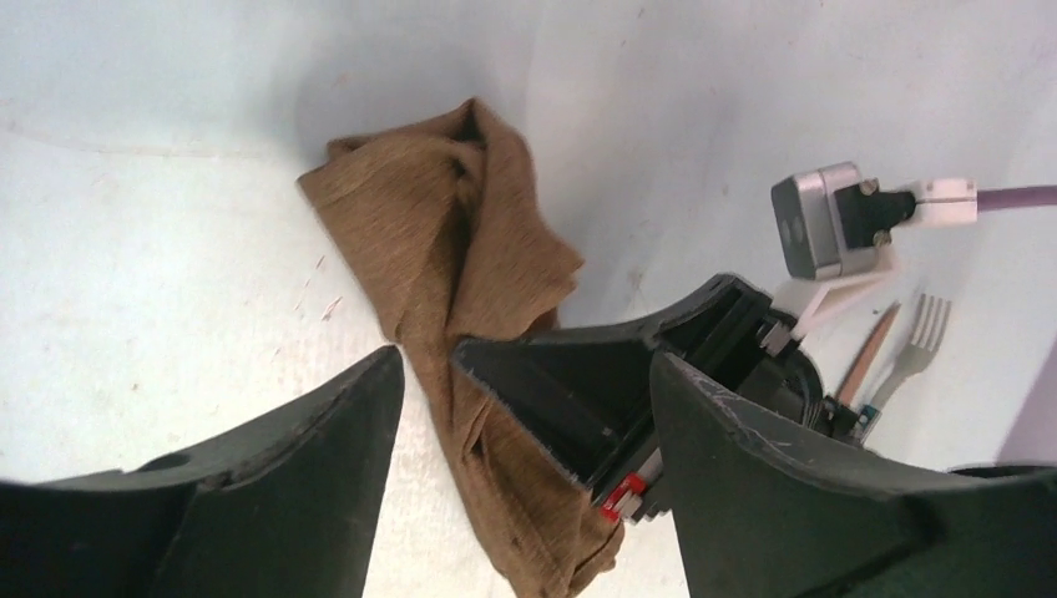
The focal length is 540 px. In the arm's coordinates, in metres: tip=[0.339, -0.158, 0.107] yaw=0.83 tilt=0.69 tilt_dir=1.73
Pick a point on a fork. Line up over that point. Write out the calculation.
Fork: at (918, 339)
Spot straight below the gripper: (442, 288)
Gap right in the picture ~ 0.398 m
Gap up in the picture ~ -0.114 m
Picture right, in the arm's axes = (cos(yaw), sin(yaw)) = (cos(0.83), sin(0.83)) = (0.675, 0.738)
Picture up, in the arm's axes = (-sin(yaw), cos(yaw)) = (-0.738, 0.675)
Move = gap right * picture right + gap up * picture up = 0.398 * (0.675, 0.738) + (-0.114) * (-0.738, 0.675) = (0.353, 0.217) m
New position = tip + move = (0.339, -0.158) + (0.353, 0.217) = (0.692, 0.059) m
Distance to move = sqrt(0.353**2 + 0.217**2) = 0.414 m
Lined up to begin with (within 0.02 m)? 0.414 >= 0.02, so no
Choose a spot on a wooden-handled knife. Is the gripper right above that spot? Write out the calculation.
Wooden-handled knife: at (868, 353)
Spot straight below the gripper: (442, 288)
Gap right in the picture ~ 0.343 m
Gap up in the picture ~ -0.117 m
Picture right, in the arm's axes = (cos(yaw), sin(yaw)) = (cos(0.83), sin(0.83)) = (0.675, 0.738)
Picture up, in the arm's axes = (-sin(yaw), cos(yaw)) = (-0.738, 0.675)
Move = gap right * picture right + gap up * picture up = 0.343 * (0.675, 0.738) + (-0.117) * (-0.738, 0.675) = (0.318, 0.174) m
New position = tip + move = (0.339, -0.158) + (0.318, 0.174) = (0.657, 0.016) m
Distance to move = sqrt(0.318**2 + 0.174**2) = 0.362 m
Lined up (within 0.02 m)? 0.362 >= 0.02, so no
